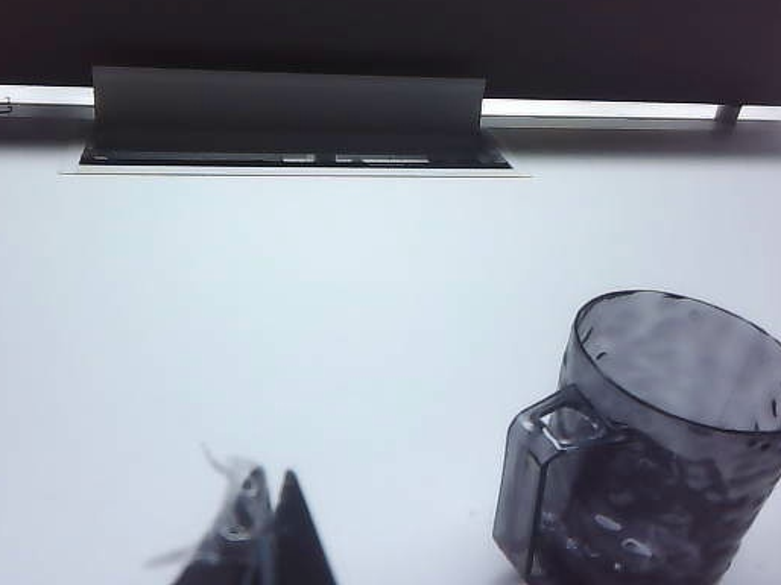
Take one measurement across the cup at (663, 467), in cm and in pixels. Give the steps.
Real size: about 8.0 cm
Edges: (544, 399), (753, 519)
Size in pixels = sqrt((753 - 544)^2 + (519 - 399)^2) = 241 px
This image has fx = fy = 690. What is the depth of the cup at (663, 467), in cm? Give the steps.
Depth = focal length * real size / size in pixels = 690 * 8.0 / 241 = 22.9 cm
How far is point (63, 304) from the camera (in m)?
0.388
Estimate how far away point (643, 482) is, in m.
0.221
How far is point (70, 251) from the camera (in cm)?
43.8
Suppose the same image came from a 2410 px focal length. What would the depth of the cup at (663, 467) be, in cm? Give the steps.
Depth = focal length * real size / size in pixels = 2410 * 8.0 / 241 = 80.0 cm
